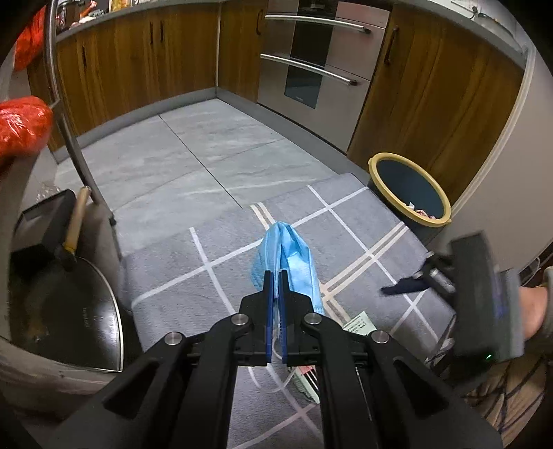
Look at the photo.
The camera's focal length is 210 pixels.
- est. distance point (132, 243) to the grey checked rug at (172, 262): 37.6cm
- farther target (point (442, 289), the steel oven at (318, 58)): the steel oven at (318, 58)
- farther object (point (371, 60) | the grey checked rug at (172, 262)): point (371, 60)
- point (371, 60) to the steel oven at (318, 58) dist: 22.3cm
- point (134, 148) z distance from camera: 84.5cm
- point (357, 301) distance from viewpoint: 28.7cm
